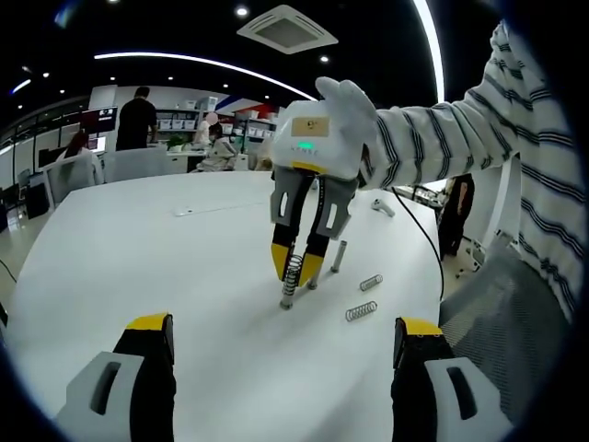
How far from the camera would you say the spot at <242, 124> is? (in centimetres) Digits only. -> 382.6
For this image, determine the depth of the spot at <254, 163>. (in centimetres) Digits only. -> 209.1
Depth reading at the spot at <198, 196>? (in centimetres) Digits only. -> 60.1
